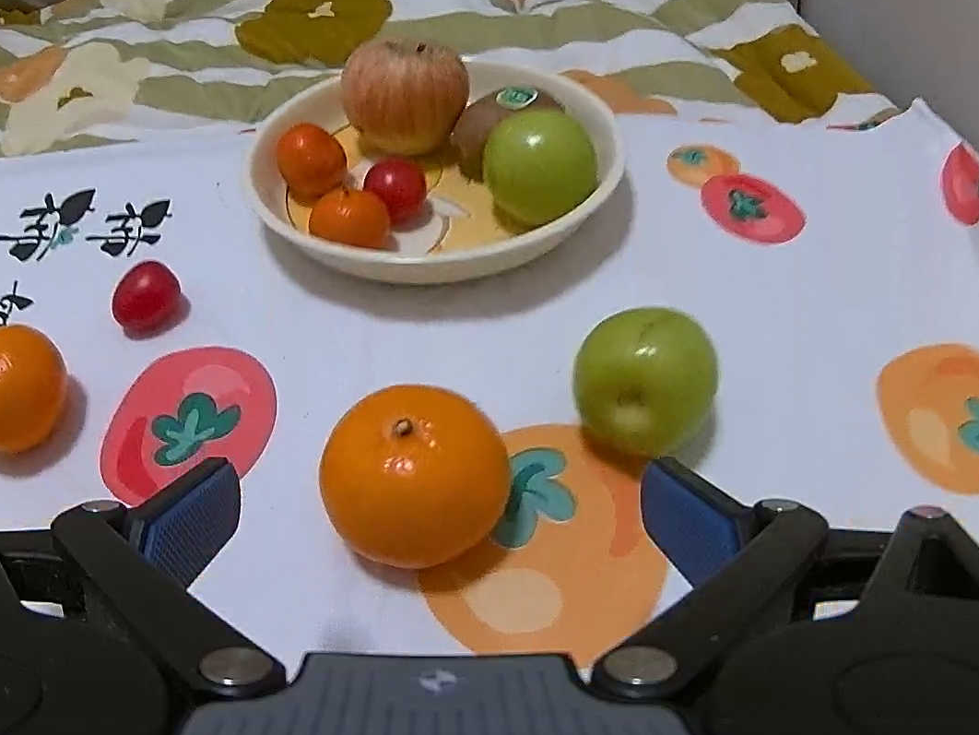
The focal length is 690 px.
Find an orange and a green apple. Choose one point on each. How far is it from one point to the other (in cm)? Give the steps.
Orange: pixel (412, 475), depth ≈ 19.8 cm
Green apple: pixel (647, 366), depth ≈ 22.0 cm
Offset in the image plane ≈ 8.3 cm
Depth offset = 22.0 − 19.8 = 2.2 cm
Total distance = √(offset in the image plane² + depth offset²) = √(8.3² + 2.2²) = 8.6 cm
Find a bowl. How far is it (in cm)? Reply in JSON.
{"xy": [427, 258], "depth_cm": 28.0}
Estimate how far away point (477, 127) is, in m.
0.348
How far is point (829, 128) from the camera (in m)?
0.402
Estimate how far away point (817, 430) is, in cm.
24.3
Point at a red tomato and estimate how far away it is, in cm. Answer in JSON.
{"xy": [196, 404], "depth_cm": 27.7}
